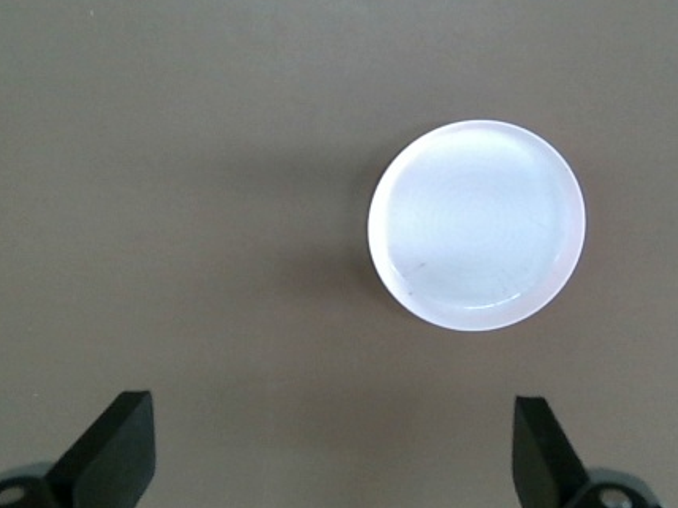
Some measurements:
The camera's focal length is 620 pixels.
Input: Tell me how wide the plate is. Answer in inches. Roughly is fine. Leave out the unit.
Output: 7
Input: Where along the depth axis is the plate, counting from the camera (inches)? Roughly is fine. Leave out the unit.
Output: 21
